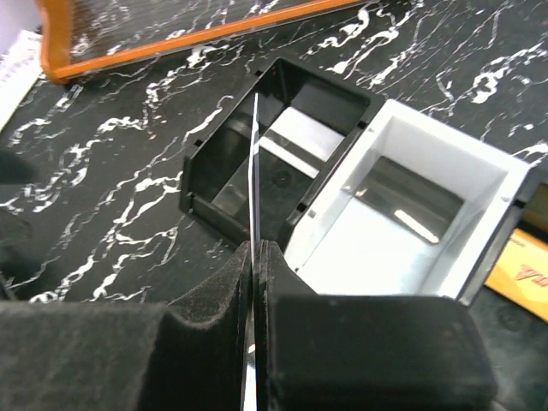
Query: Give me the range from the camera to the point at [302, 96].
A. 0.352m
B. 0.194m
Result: A
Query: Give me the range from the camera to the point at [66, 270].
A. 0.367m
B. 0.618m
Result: A
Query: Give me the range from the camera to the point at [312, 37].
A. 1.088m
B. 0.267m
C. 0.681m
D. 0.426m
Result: D
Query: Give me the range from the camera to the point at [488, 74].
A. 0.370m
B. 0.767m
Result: A
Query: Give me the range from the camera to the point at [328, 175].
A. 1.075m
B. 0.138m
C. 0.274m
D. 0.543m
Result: C
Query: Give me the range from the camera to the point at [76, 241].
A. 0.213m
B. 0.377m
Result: B
